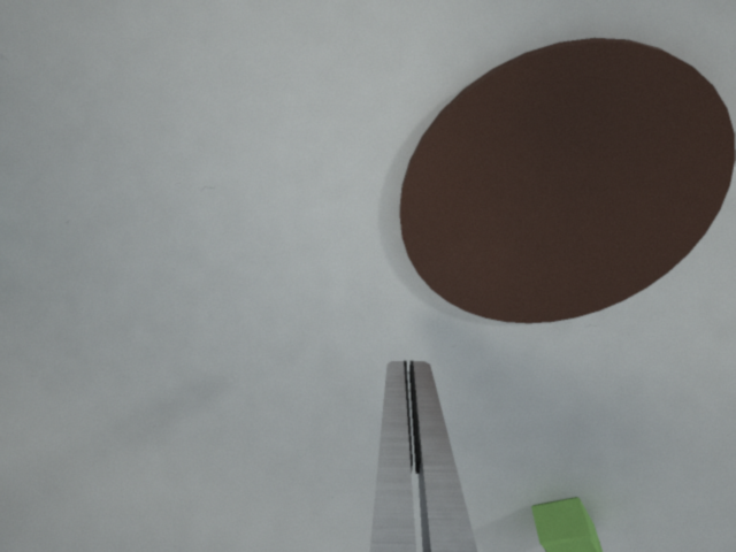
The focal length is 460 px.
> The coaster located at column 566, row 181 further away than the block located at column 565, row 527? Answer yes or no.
No.
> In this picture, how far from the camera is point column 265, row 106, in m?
0.133
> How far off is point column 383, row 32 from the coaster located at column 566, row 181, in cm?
6.8
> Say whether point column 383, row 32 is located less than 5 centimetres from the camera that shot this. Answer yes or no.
No.
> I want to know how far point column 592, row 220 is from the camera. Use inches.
5.8
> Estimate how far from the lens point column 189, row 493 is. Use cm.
29.0
